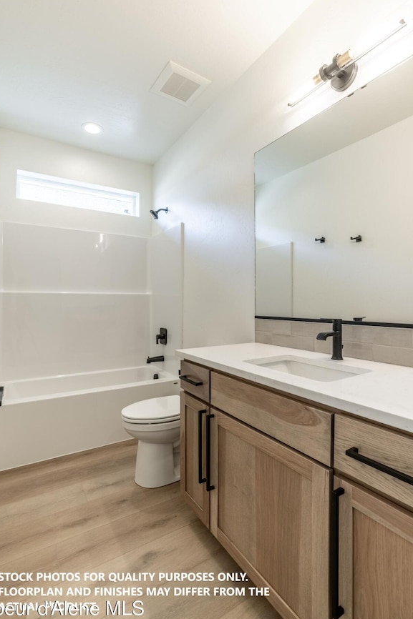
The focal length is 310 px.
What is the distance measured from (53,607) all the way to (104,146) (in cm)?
337

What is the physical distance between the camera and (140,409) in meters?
1.96

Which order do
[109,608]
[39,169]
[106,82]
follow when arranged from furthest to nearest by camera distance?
[39,169] > [106,82] > [109,608]

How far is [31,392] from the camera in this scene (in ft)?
9.08

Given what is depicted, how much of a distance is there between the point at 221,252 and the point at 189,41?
1.29 meters

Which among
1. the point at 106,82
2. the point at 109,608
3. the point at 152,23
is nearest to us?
the point at 109,608

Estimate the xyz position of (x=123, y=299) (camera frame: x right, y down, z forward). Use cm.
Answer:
(-90, -12, 330)

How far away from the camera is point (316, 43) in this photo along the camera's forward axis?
1.50 metres

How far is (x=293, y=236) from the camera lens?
170cm

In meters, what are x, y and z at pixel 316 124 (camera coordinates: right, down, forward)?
(0.56, -0.95, 1.52)

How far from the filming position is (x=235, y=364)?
128 cm

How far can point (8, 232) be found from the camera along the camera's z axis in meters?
2.74

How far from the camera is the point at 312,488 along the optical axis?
2.92 ft

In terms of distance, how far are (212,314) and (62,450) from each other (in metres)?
1.52

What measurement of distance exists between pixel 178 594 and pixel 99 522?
23.4 inches

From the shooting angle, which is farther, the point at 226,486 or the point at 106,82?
the point at 106,82

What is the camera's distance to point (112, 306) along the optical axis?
10.6 feet

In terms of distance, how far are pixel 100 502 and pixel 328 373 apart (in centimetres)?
147

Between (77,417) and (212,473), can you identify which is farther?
(77,417)

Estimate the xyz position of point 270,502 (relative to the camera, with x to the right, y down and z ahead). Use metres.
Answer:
(0.21, 0.64, 1.05)

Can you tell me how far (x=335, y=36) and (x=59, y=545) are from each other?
275cm

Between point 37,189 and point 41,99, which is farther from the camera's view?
point 37,189

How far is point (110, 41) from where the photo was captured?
5.78ft
